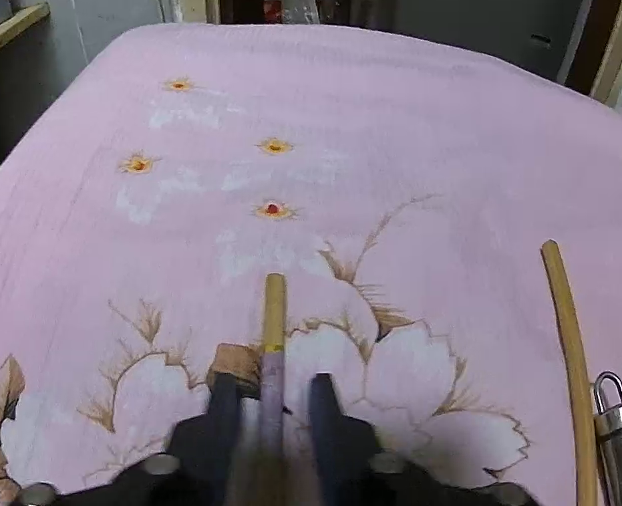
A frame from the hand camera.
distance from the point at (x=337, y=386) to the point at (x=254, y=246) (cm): 6.1
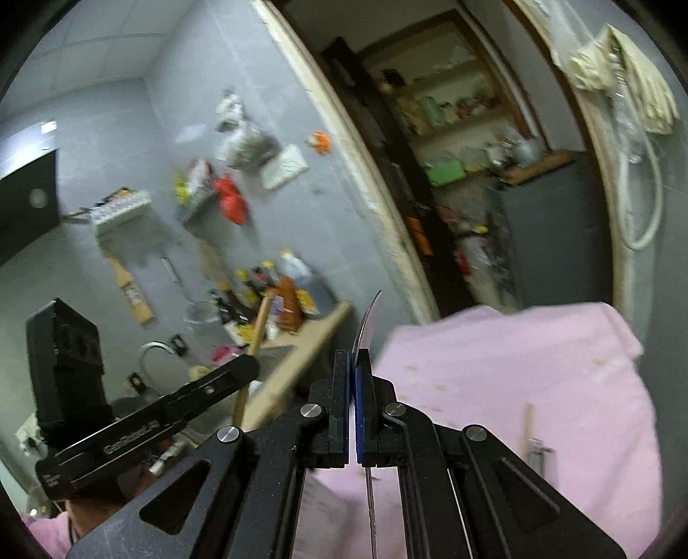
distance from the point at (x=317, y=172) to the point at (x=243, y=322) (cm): 58.2
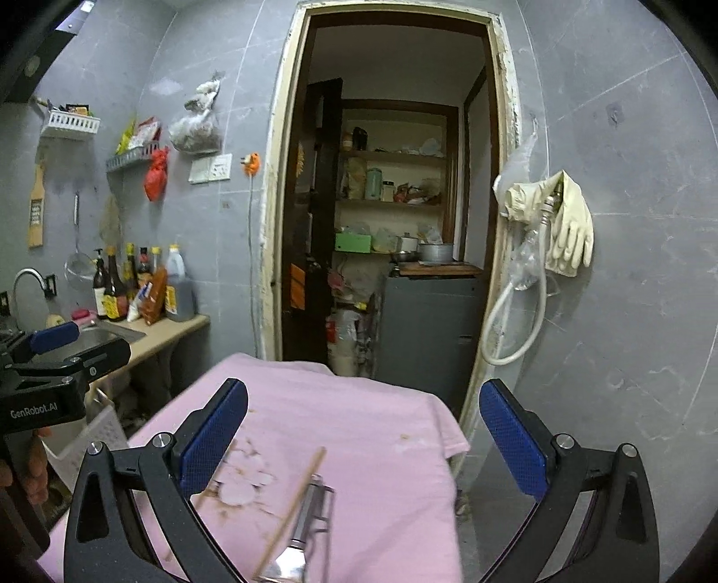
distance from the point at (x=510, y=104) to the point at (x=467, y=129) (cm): 117.5
